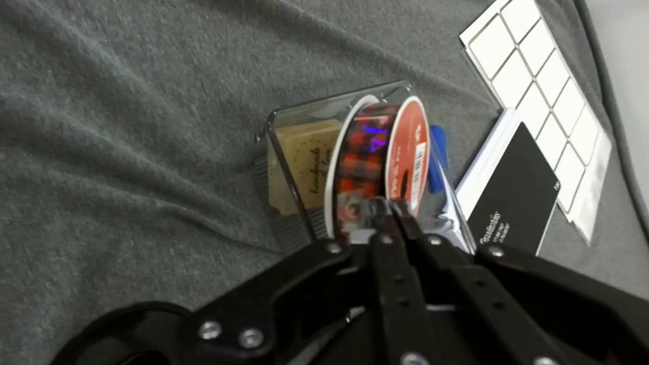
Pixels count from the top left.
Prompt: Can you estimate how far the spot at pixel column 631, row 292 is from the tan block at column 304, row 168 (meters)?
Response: From the tan block at column 304, row 168 to the spot at pixel column 631, row 292 it is 0.606 meters.

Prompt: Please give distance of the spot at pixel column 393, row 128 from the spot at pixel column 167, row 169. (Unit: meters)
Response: In the real scene, the spot at pixel column 393, row 128 and the spot at pixel column 167, row 169 are separated by 0.131 meters, point to point.

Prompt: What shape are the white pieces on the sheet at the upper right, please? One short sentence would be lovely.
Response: They are square.

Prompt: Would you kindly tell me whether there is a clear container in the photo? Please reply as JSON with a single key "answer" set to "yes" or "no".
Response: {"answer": "yes"}

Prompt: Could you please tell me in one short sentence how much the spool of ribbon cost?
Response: I can't tell the ribbon's price from this photo.

